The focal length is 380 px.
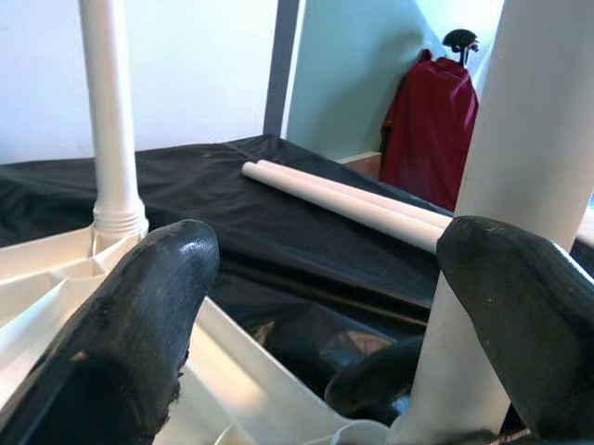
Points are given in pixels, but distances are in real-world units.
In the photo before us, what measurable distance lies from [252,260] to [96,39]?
11.47 inches

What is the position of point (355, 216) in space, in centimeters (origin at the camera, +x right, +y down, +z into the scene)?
(8.5, -0.8, 61.4)

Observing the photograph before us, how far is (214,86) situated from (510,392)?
2.647 feet

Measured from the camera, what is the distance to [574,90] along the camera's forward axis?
3.72 inches

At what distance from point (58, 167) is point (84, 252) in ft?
0.920

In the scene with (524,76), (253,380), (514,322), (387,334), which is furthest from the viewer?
(387,334)

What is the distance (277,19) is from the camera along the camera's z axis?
84.6 centimetres

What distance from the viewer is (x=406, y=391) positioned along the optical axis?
6.43 inches

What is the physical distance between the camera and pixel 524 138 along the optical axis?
3.99 inches

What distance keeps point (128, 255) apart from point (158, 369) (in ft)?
0.073

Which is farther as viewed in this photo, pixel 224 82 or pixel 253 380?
pixel 224 82

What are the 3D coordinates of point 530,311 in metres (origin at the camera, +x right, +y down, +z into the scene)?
(0.041, 0.016, 0.068)

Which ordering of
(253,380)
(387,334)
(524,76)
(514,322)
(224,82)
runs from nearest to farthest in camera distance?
(514,322) < (524,76) < (253,380) < (387,334) < (224,82)

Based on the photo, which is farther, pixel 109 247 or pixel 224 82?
pixel 224 82

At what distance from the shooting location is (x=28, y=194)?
472 mm

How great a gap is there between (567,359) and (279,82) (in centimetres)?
93.2

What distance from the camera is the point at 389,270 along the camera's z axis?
511 mm

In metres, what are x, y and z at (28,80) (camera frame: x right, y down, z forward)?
(-0.381, -0.196, 0.519)

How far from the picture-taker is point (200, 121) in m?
0.784

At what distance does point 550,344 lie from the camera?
0.064 meters

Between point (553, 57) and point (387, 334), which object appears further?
point (387, 334)

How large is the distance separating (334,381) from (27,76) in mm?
591

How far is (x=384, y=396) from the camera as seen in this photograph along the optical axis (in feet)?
0.533
